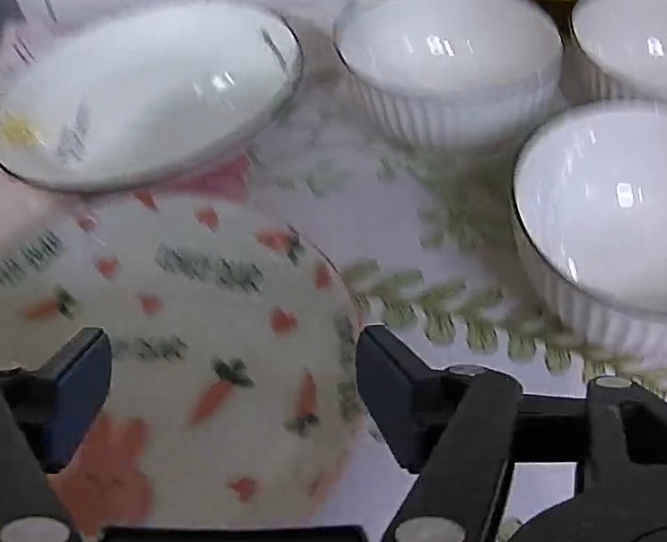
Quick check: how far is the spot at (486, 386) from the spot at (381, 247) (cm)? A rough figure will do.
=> I get 22 cm.
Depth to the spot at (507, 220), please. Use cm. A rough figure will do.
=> Maybe 32 cm.
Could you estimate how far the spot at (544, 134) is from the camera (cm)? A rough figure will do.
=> Roughly 27 cm from the viewpoint.
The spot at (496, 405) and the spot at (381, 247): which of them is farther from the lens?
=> I'd go with the spot at (381, 247).
